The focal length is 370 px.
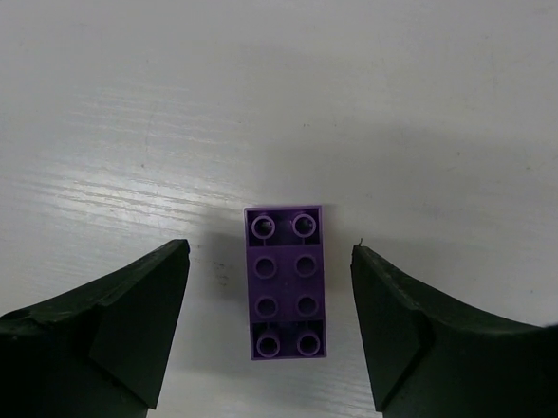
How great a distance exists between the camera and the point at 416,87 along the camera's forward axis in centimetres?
16.8

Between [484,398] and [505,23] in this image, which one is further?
[505,23]

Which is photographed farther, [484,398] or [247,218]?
[247,218]

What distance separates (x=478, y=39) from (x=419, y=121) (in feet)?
0.153

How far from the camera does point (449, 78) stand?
0.168m

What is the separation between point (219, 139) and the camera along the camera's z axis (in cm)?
16.9

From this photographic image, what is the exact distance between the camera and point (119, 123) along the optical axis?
6.67 inches

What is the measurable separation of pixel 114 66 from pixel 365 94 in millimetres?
115

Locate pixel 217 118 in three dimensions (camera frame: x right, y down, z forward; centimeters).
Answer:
(-2.8, -4.1, 16.9)

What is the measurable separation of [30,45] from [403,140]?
0.175 m

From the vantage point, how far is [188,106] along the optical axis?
0.555ft

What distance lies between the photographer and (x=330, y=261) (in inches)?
6.71

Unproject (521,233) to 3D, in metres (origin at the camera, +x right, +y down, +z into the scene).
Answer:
(0.112, 0.011, 0.170)

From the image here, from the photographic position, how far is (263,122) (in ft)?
0.555

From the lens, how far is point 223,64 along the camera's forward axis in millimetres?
169

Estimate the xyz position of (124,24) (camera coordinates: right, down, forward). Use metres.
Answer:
(-0.070, -0.084, 0.168)

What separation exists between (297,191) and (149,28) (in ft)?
0.328

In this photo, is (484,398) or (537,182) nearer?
(484,398)

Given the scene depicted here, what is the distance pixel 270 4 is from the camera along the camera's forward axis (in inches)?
6.61

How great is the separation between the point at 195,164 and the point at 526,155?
0.152 metres

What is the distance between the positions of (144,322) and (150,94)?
107mm
